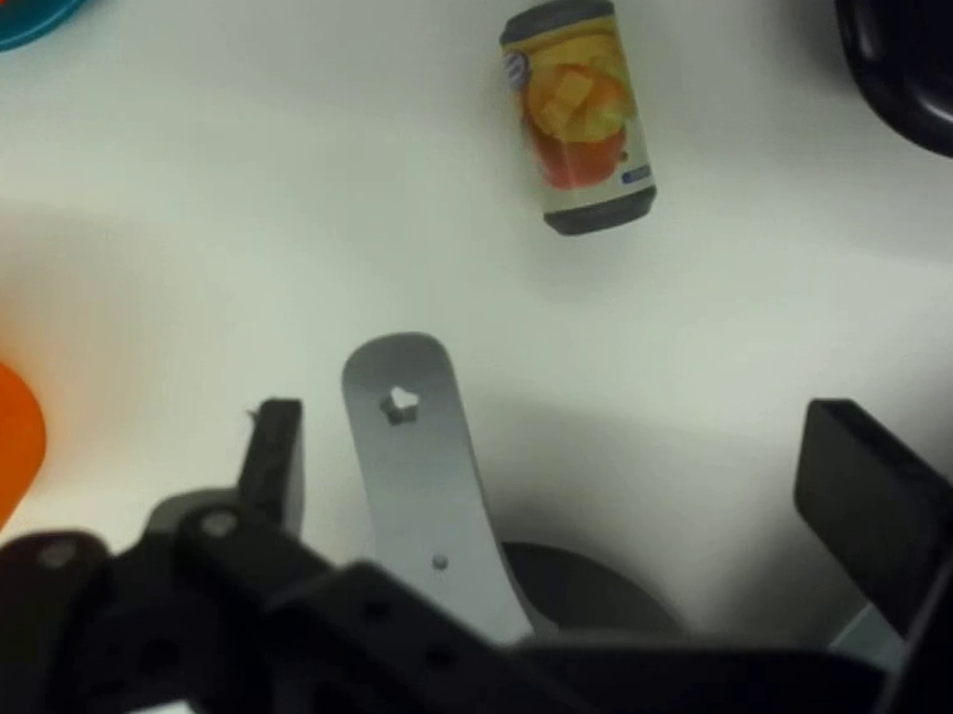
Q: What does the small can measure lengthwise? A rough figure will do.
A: 5 cm
